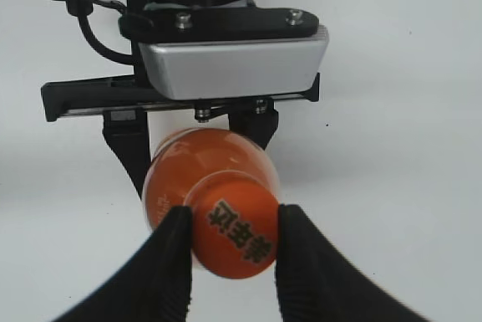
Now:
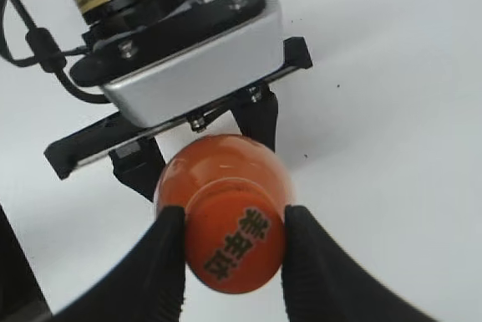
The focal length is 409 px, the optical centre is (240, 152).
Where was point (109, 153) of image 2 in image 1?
[103, 112]
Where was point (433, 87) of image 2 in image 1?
[406, 156]
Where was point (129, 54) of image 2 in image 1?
[182, 26]
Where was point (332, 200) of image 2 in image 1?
hidden
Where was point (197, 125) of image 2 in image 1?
[201, 115]
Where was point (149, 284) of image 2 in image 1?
on the gripper
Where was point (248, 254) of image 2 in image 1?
[249, 244]
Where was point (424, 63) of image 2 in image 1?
[406, 133]
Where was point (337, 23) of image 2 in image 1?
[345, 70]
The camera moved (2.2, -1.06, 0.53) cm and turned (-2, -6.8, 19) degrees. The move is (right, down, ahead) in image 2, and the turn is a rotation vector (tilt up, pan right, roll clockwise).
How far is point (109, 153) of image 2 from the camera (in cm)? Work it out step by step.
In image 1: (103, 112)
Lens distortion: small
Without the rotation = (103, 112) rotated by (2, 6.8, -19) degrees = (147, 137)
Shift in x = 147 - 109 = 38 px
Pixels from centre = 147 - 240 = -93 px
Depth = (focal length * move right - pixels from centre * move ahead) / shift = (409 * 2.2 - (-93) * 0.53) / 38 = (899.8 - (-49.29)) / 38 = 949.09 / 38 = 25.0 cm
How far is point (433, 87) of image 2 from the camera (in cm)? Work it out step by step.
In image 1: (406, 156)
Lens distortion: small
Without the rotation = (406, 156) rotated by (2, 6.8, -19) degrees = (455, 76)
Shift in x = 455 - 433 = 22 px
Pixels from centre = 455 - 240 = 215 px
Depth = (focal length * move right - pixels from centre * move ahead) / shift = (409 * 2.2 - 215 * 0.53) / 22 = (899.8 - 113.95) / 22 = 785.85 / 22 = 35.7 cm
